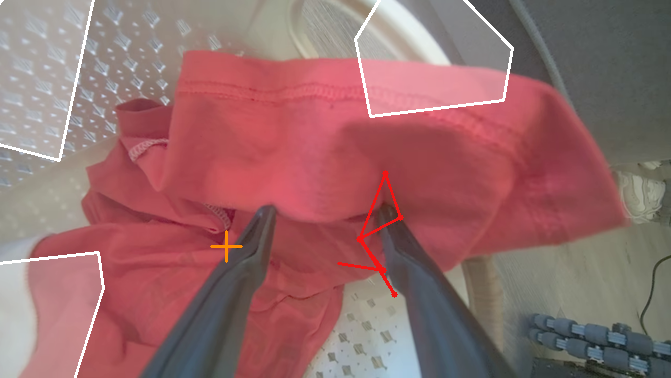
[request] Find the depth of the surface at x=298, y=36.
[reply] Approx. 27.3 cm.
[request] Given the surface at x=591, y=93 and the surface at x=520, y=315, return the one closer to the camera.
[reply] The surface at x=591, y=93.
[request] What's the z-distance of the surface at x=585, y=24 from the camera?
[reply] Approx. 20.8 cm.
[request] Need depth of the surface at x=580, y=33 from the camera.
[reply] Approx. 21.3 cm.
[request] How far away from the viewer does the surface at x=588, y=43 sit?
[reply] Approx. 21.3 cm.
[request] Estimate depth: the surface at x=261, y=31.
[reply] Approx. 25.1 cm.
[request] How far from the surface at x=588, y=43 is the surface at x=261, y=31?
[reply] Approx. 30.0 cm.
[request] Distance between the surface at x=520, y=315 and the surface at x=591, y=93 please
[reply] Approx. 33.4 cm.
